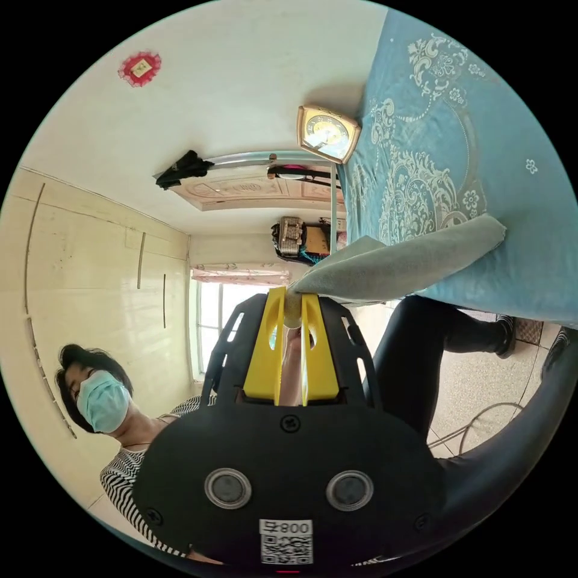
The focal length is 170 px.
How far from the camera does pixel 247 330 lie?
0.08m

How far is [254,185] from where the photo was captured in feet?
4.64

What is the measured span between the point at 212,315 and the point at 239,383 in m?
3.68

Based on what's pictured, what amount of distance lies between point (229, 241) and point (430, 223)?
3191mm

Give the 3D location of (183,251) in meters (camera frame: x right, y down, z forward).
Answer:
(-2.176, -0.852, 2.965)

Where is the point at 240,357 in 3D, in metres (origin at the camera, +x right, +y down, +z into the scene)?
(-0.023, 0.029, 0.070)

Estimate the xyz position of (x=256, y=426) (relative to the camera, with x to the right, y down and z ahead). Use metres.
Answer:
(-0.011, 0.042, 0.043)

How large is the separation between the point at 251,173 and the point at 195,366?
3898 mm

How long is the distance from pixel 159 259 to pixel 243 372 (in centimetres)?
326.2

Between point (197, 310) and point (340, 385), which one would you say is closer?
point (340, 385)

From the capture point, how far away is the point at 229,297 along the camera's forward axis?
3.29 metres

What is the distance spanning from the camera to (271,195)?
1.73 metres

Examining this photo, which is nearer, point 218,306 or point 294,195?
point 294,195

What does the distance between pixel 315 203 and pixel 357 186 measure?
122.9 cm

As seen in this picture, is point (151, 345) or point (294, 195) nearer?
point (294, 195)

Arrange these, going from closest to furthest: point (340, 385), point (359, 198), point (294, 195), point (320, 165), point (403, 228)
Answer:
point (340, 385) → point (403, 228) → point (359, 198) → point (320, 165) → point (294, 195)

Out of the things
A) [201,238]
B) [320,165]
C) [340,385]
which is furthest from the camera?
[201,238]

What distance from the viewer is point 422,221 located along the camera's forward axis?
0.31 m

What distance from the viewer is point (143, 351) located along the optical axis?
80.44 inches

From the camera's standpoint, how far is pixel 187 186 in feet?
4.49

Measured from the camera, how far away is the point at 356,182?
732 millimetres

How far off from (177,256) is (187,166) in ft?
7.62

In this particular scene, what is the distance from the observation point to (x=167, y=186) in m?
1.15
